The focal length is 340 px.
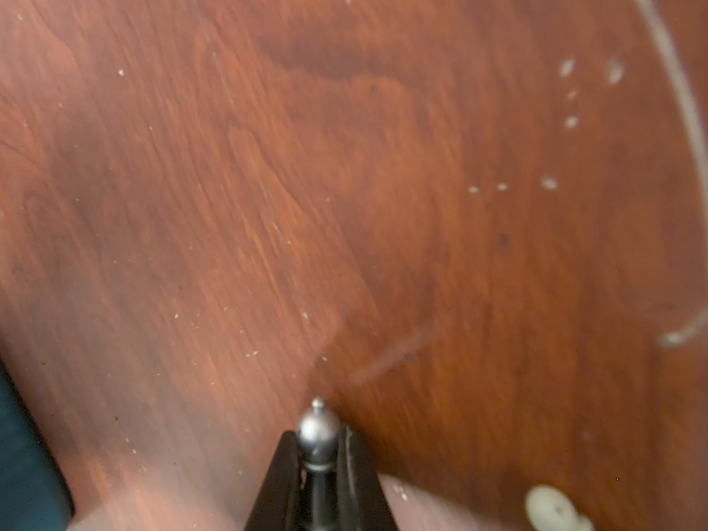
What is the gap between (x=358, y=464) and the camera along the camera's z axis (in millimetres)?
79

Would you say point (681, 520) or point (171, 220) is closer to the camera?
point (681, 520)

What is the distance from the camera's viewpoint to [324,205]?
77mm

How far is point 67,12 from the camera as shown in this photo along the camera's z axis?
0.102m

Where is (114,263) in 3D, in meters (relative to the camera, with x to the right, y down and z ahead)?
(-0.099, -0.001, 0.130)

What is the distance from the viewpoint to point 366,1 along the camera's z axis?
0.061m

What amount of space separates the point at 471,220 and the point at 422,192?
0.033 ft

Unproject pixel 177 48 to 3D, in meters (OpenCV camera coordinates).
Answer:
(-0.047, -0.054, 0.085)

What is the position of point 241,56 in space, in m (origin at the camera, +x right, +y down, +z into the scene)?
(-0.027, -0.046, 0.076)

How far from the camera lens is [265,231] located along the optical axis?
8.7 cm

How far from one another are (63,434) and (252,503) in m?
0.211

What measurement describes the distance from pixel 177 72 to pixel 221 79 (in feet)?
0.055

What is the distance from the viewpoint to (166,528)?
17.9 centimetres

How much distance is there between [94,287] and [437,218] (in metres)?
0.158

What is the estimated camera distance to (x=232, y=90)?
0.263ft

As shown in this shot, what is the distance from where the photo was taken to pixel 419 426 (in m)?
0.081

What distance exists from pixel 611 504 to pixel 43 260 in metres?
0.240

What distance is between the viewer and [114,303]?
13.9 centimetres

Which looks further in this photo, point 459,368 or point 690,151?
point 459,368

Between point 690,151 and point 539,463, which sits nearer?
point 690,151

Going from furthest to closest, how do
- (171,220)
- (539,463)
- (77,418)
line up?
1. (77,418)
2. (171,220)
3. (539,463)

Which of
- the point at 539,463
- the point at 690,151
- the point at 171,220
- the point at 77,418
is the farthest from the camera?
the point at 77,418
